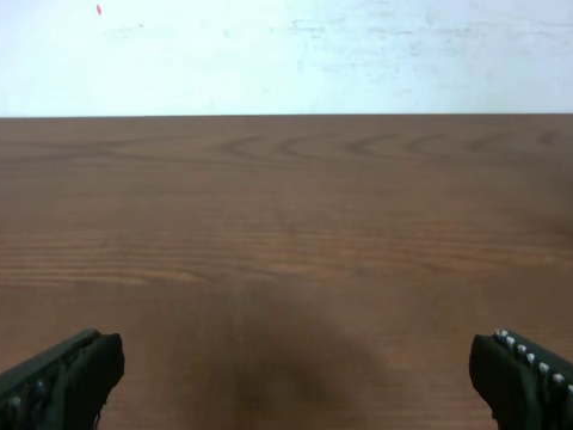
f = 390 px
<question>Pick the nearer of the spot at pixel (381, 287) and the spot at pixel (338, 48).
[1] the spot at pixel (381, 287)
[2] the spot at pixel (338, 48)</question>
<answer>1</answer>
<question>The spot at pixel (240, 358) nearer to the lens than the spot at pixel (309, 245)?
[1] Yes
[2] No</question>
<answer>1</answer>
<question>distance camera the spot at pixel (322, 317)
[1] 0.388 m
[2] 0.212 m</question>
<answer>1</answer>
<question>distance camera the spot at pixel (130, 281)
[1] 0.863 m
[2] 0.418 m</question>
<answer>2</answer>
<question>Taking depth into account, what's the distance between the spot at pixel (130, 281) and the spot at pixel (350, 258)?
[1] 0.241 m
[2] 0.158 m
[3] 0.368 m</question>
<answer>1</answer>
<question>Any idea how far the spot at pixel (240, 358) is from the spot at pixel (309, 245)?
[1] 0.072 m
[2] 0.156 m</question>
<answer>2</answer>
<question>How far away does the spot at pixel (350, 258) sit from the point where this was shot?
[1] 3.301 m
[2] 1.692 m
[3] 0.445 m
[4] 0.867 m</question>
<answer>3</answer>
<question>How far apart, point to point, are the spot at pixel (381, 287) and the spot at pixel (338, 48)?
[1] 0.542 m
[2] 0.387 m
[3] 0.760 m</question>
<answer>2</answer>
